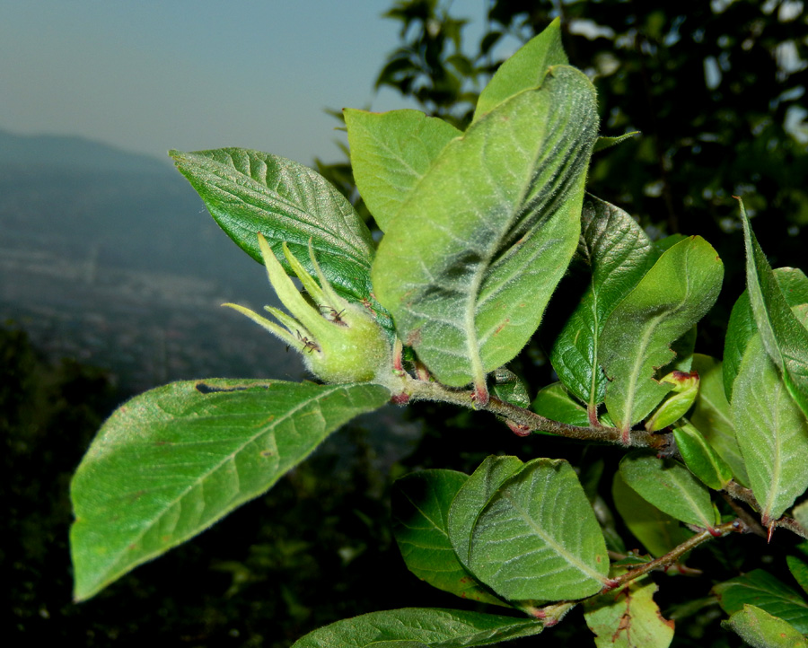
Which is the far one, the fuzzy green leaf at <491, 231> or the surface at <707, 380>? the surface at <707, 380>
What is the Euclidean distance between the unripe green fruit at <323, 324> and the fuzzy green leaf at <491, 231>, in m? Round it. roughly 0.04 meters
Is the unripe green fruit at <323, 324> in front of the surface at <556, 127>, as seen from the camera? no
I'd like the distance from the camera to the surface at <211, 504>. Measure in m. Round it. roughly 0.12 meters
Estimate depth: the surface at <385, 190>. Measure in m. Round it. roughly 0.16 meters
